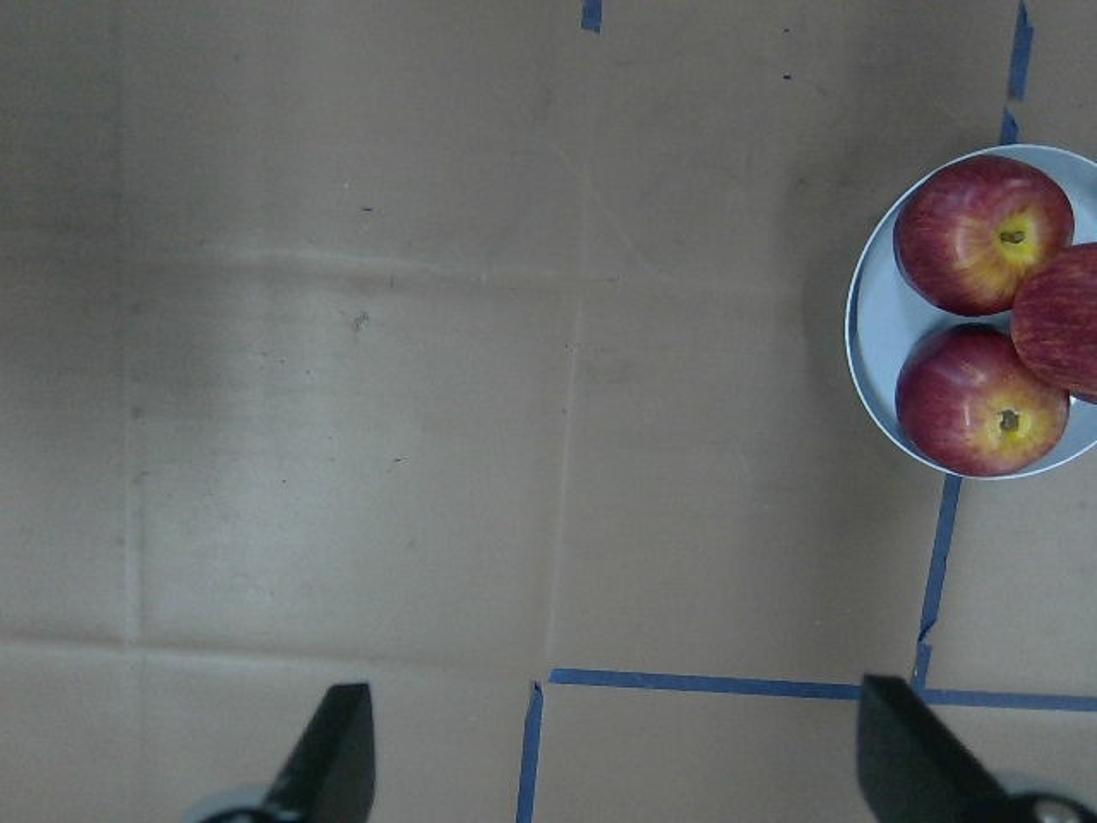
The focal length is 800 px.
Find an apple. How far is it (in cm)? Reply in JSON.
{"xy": [988, 218], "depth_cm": 37.5}
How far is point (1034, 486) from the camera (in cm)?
47.6
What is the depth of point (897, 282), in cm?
44.4
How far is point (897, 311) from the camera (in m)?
0.447
